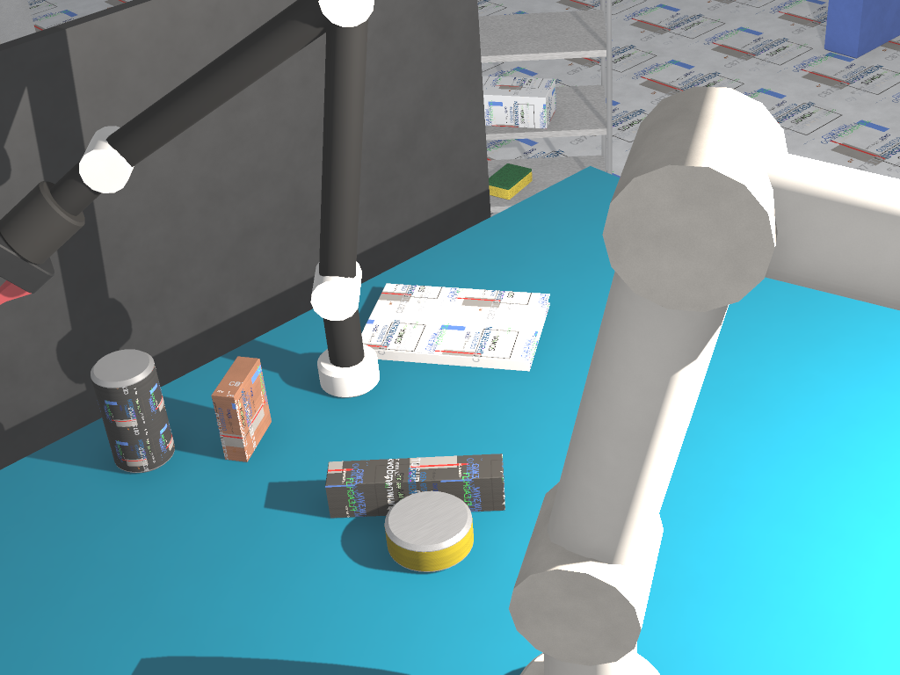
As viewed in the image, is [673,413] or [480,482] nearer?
[673,413]

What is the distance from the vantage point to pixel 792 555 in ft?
4.080

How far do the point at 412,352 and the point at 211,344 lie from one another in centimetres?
45.3

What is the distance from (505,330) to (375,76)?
52.6 centimetres

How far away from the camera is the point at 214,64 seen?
1320mm

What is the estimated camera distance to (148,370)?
4.466 feet

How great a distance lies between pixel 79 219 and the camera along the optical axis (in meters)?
1.432

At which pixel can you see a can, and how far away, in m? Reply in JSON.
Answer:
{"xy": [133, 410], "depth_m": 1.364}

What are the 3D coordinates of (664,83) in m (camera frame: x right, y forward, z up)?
(0.608, 3.725, 0.720)

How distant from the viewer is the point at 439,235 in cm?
211.6

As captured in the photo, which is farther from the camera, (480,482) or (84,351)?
(84,351)

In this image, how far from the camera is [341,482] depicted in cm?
130.8

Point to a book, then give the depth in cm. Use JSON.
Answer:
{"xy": [457, 326], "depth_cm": 157.7}

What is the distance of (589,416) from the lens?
88.3 cm

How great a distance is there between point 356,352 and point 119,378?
26.9 centimetres

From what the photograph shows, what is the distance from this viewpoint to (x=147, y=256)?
1.749 m

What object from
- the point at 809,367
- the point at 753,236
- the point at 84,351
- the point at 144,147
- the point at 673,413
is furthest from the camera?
the point at 84,351

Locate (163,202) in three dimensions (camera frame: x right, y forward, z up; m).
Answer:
(-0.378, 1.733, 0.178)

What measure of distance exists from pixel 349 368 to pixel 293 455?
12.6 centimetres
